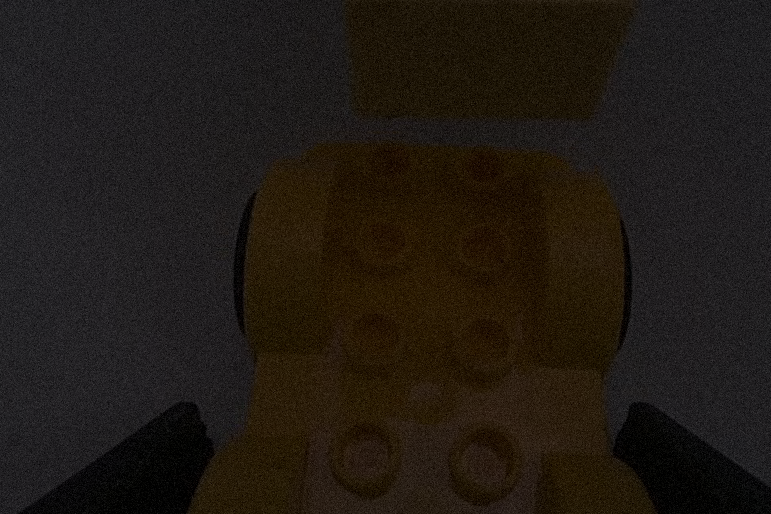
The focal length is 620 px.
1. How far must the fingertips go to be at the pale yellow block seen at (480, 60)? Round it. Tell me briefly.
Around 0.06 m to the pale yellow block seen at (480, 60).
